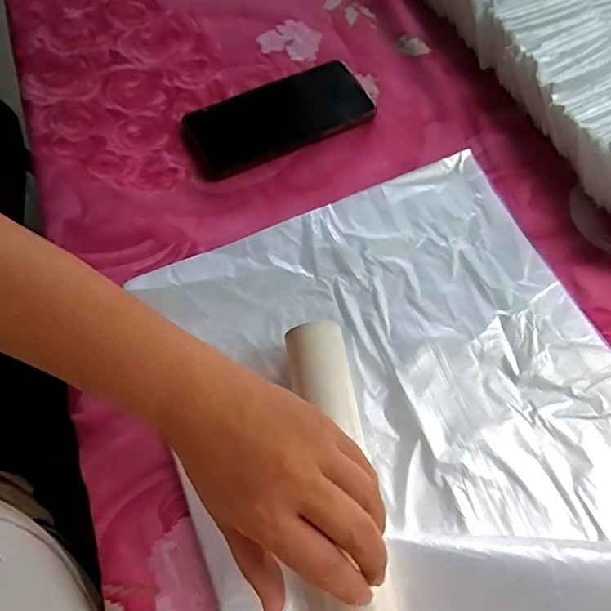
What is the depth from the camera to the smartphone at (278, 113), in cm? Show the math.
Opposite edges: (188, 149), (361, 85)
True span parallel to the image plane ~ 16.7 cm
Span in the image = sqrt((361 - 188)**2 + (149 - 85)**2) = 184 px
Focal length ~ 480 px
Depth = focal length * true span / span in the image = 480 * 16.7 / 184 = 43.6 cm
